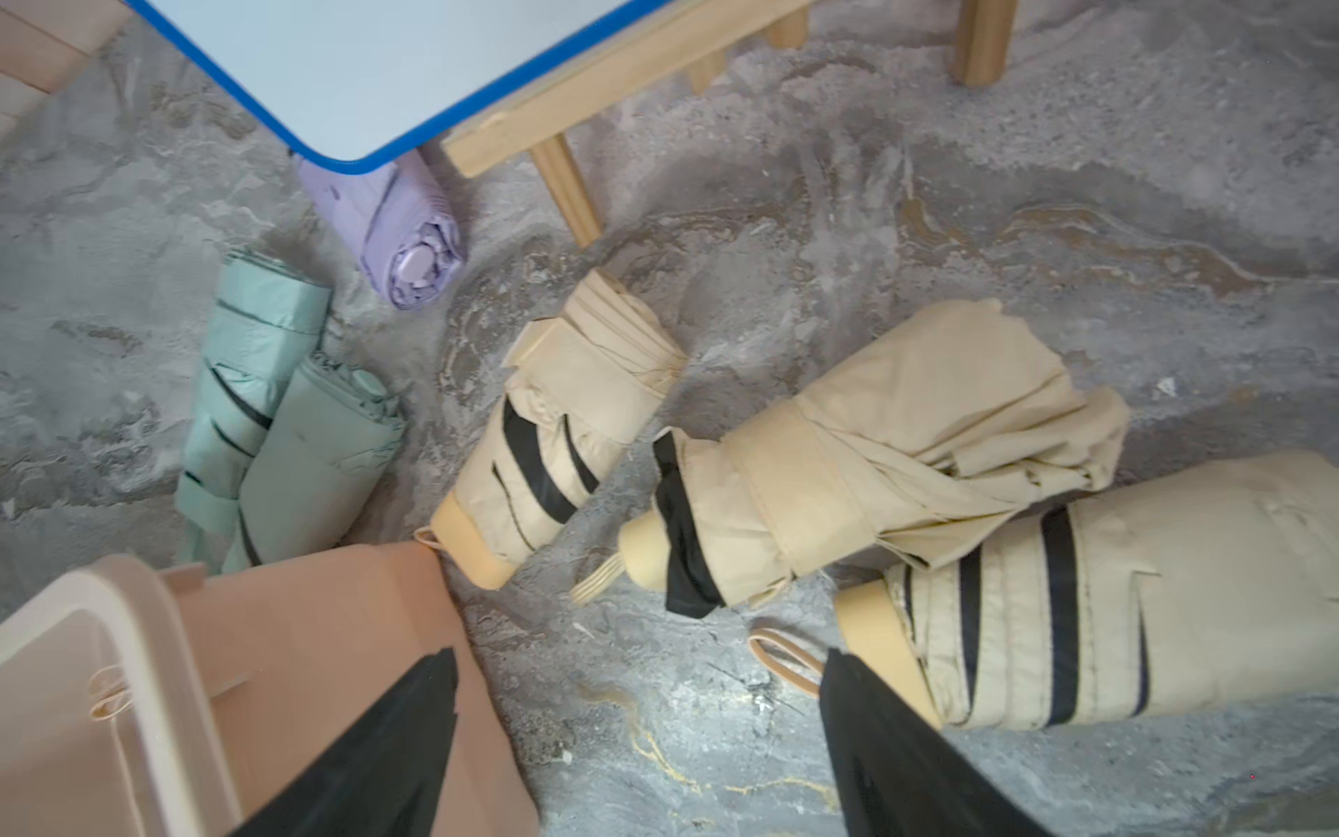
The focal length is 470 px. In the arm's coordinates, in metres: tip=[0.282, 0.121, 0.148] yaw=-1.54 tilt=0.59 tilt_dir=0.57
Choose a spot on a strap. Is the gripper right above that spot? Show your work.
Strap: at (764, 637)
Where the gripper would land: (716, 569)
Error right in the picture: about 0.013 m
Error up in the picture: about -0.042 m
Picture right, in the arm's axes = (cos(yaw), sin(yaw)) = (cos(-1.54), sin(-1.54)) = (0.031, -1.000)
Picture up, in the arm's axes = (-sin(yaw), cos(yaw)) = (1.000, 0.031)
Move = error right * picture right + error up * picture up = 0.013 * (0.031, -1.000) + (-0.042) * (1.000, 0.031) = (-0.042, -0.014) m
Goal = tip + move = (0.282, 0.121) + (-0.042, -0.014) = (0.240, 0.107) m
Length of the move = sqrt((-0.042)^2 + (-0.014)^2) = 0.044 m
Lined up (within 0.02 m)? 0.044 >= 0.02, so no
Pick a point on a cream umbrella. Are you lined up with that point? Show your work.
Cream umbrella: at (1155, 600)
Where the gripper would land: (716, 569)
Error right in the picture: about 0.136 m
Error up in the picture: about -0.003 m
Picture right, in the arm's axes = (cos(yaw), sin(yaw)) = (cos(-1.54), sin(-1.54)) = (0.031, -1.000)
Picture up, in the arm's axes = (-sin(yaw), cos(yaw)) = (1.000, 0.031)
Move = error right * picture right + error up * picture up = 0.136 * (0.031, -1.000) + (-0.003) * (1.000, 0.031) = (0.001, -0.136) m
Goal = tip + move = (0.282, 0.121) + (0.001, -0.136) = (0.283, -0.015) m
Length of the move = sqrt(0.001^2 + (-0.136)^2) = 0.136 m
Lined up (within 0.02 m)? 0.136 >= 0.02, so no
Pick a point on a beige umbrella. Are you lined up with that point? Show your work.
Beige umbrella: at (946, 428)
Where the gripper would land: (716, 569)
Error right in the picture: about 0.074 m
Error up in the picture: about 0.048 m
Picture right, in the arm's axes = (cos(yaw), sin(yaw)) = (cos(-1.54), sin(-1.54)) = (0.031, -1.000)
Picture up, in the arm's axes = (-sin(yaw), cos(yaw)) = (1.000, 0.031)
Move = error right * picture right + error up * picture up = 0.074 * (0.031, -1.000) + 0.048 * (1.000, 0.031) = (0.050, -0.073) m
Goal = tip + move = (0.282, 0.121) + (0.050, -0.073) = (0.332, 0.048) m
Length of the move = sqrt(0.050^2 + (-0.073)^2) = 0.088 m
Lined up (within 0.02 m)? 0.088 >= 0.02, so no
